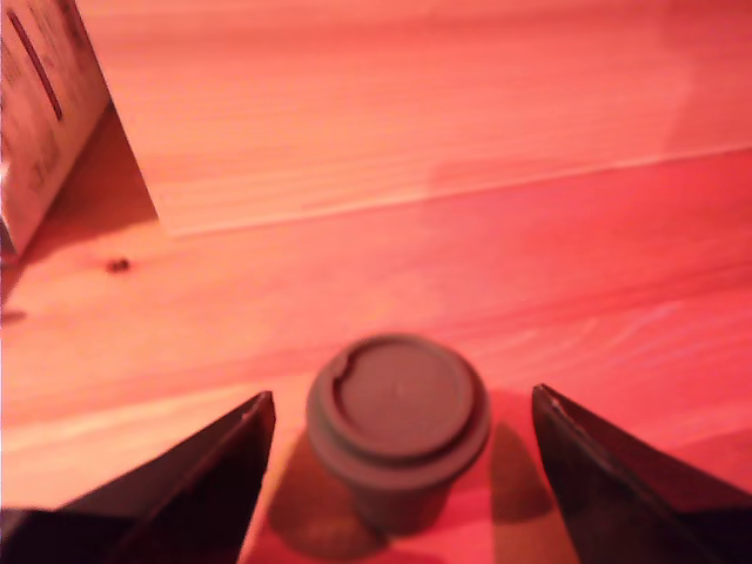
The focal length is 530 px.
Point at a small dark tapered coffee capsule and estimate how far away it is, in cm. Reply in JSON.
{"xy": [397, 416], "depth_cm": 9.5}
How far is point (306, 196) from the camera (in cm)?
21.2
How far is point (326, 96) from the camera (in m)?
0.187
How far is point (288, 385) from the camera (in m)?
0.155
